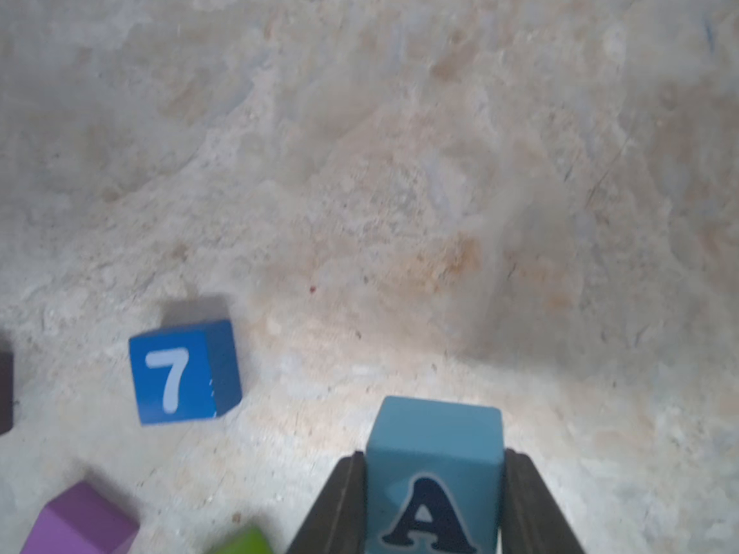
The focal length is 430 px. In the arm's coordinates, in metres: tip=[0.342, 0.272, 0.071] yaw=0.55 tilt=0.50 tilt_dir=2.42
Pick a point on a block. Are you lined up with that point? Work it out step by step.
Block: at (436, 493)
Spot straight below the gripper: (437, 471)
Offset right in the picture ≈ 0.002 m
Offset up in the picture ≈ 0.003 m
Picture right, in the arm's axes = (cos(yaw), sin(yaw)) = (cos(0.55), sin(0.55)) = (0.853, 0.523)
Picture up, in the arm's axes = (-sin(yaw), cos(yaw)) = (-0.523, 0.853)
Move = offset right · picture right + offset up · picture up = 0.002 · (0.853, 0.523) + 0.003 · (-0.523, 0.853) = (0.000, 0.004) m
Target = tip + move = (0.342, 0.272) + (0.000, 0.004) = (0.342, 0.276) m
Distance to move = √(0.000² + 0.004²) = 0.004 m
Lined up (within 0.02 m)? 0.004 < 0.02, so yes
